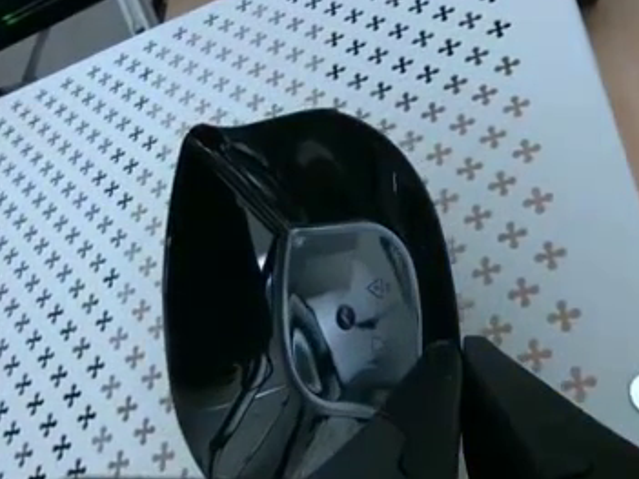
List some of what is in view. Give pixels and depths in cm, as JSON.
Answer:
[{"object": "white perforated platform", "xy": [30, 241], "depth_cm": 24.9}, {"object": "glossy black plate", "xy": [301, 310], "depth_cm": 13.5}]

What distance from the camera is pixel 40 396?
0.204 m

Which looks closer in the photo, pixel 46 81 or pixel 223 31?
pixel 223 31

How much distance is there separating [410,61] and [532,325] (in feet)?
0.322

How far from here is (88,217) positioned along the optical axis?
9.32 inches

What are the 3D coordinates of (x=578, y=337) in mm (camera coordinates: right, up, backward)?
(58, -22, -125)

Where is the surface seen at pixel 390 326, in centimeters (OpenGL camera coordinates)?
(1.5, -1.9, -12.5)

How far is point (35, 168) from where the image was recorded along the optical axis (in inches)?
10.73

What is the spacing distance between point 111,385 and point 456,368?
13.5 centimetres

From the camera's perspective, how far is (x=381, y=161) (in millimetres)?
133

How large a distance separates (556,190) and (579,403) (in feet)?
0.174

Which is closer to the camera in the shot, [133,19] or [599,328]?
[599,328]

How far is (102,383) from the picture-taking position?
0.192 metres

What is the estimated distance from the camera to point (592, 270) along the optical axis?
0.129m

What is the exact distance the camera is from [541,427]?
0.217 ft

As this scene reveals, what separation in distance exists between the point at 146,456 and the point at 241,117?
4.63 inches

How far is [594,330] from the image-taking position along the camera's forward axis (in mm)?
123

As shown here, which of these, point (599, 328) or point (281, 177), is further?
point (281, 177)
